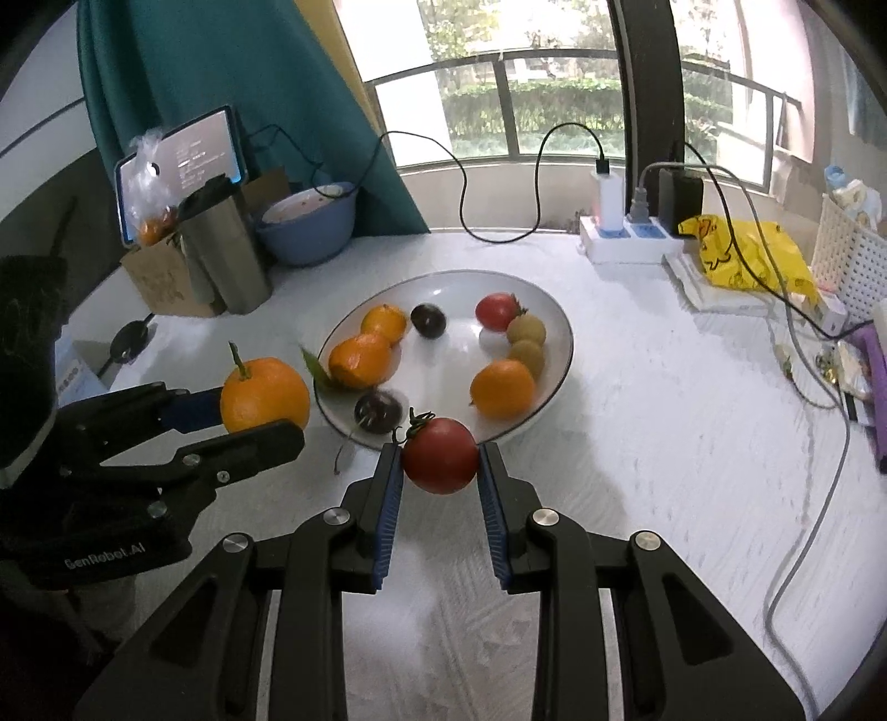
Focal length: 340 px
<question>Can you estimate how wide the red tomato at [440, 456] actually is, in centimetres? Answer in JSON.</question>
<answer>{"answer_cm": 2.7}</answer>
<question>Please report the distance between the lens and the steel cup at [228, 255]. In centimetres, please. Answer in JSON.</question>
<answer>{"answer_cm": 32.3}</answer>
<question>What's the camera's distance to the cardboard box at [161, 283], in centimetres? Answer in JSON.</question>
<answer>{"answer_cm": 38.0}</answer>
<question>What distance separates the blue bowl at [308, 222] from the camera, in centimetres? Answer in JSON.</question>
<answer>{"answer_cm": 36.5}</answer>
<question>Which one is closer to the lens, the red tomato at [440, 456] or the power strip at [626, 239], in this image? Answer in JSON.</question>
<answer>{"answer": "red tomato"}</answer>
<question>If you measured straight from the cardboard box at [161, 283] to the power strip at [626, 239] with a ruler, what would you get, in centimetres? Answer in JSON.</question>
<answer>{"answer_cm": 61.1}</answer>
